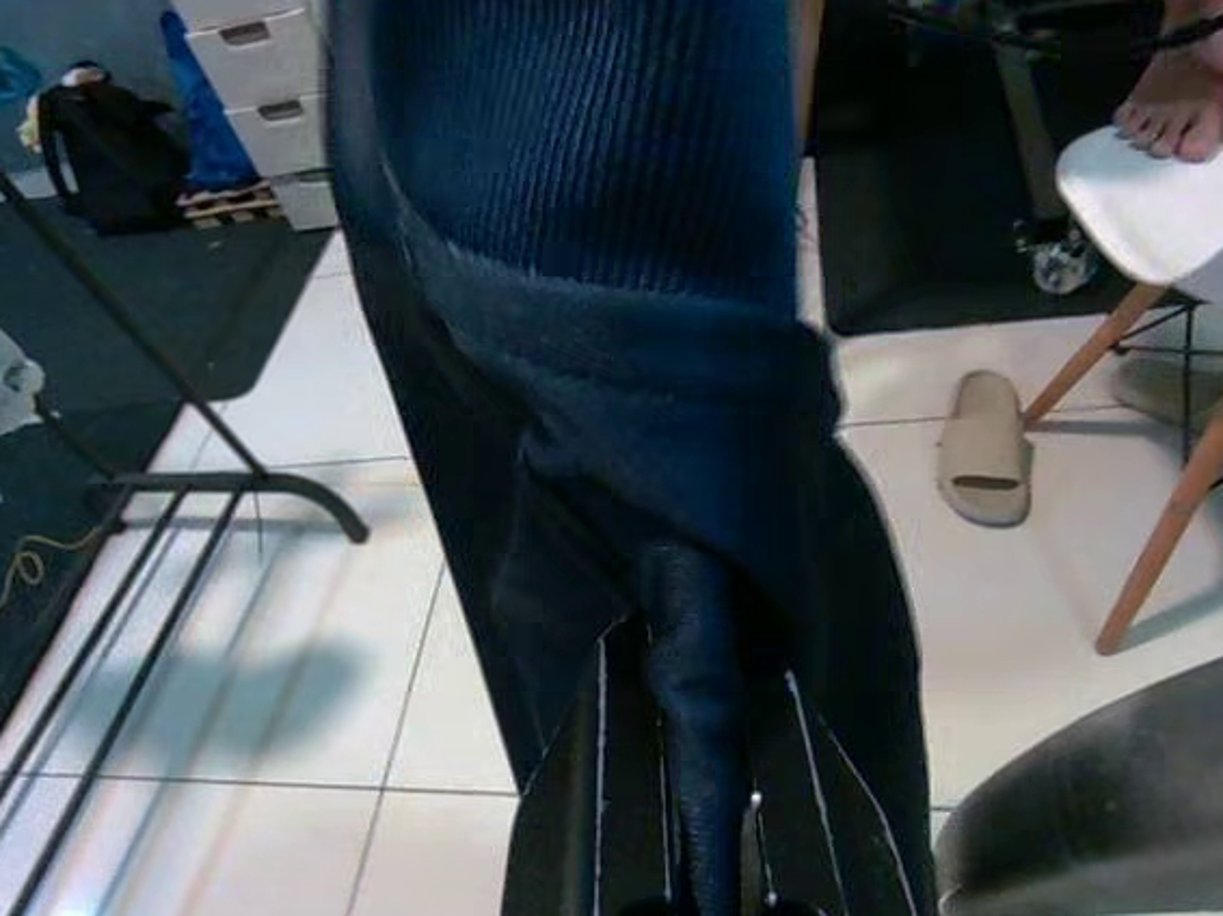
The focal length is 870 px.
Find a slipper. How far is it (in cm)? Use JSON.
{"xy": [984, 452], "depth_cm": 107.7}
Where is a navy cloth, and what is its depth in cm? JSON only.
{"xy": [565, 171], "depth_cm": 8.4}
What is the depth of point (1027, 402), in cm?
115.7
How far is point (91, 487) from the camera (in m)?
1.23
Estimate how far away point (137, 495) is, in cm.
132.4
